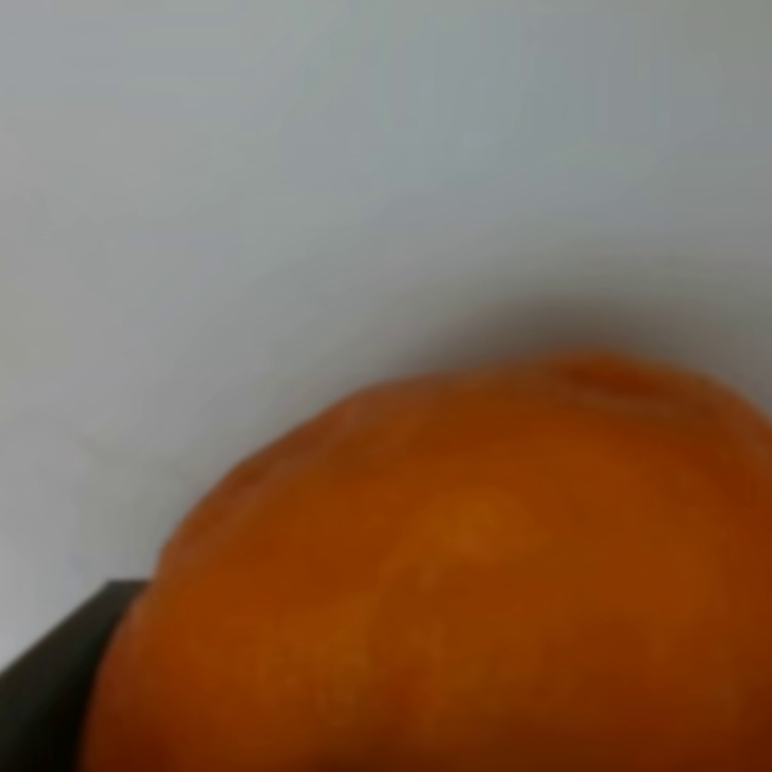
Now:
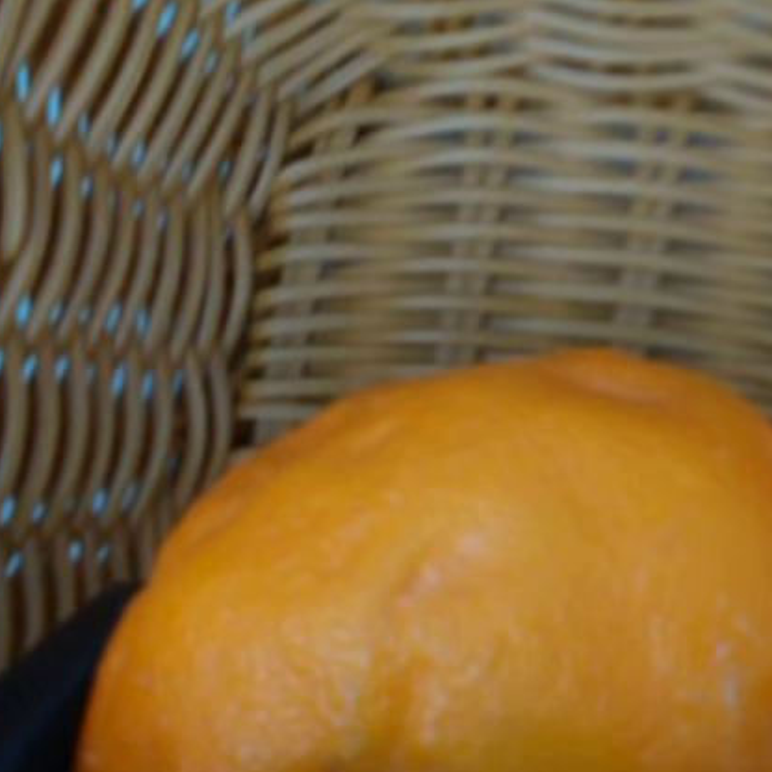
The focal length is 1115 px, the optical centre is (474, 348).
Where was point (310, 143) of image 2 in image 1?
out of view
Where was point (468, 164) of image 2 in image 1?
out of view
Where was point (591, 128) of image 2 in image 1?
out of view
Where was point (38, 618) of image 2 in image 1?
on the gripper
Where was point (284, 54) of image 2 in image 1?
out of view
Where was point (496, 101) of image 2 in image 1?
out of view
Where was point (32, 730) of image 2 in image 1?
on the gripper
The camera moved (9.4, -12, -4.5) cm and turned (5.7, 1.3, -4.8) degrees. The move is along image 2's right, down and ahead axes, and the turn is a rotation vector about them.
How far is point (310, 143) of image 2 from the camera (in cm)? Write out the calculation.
In image 1: out of view, so can't triangulate
Depth ~ 16.0 cm
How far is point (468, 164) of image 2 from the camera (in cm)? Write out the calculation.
In image 1: out of view, so can't triangulate
Depth ~ 15.6 cm
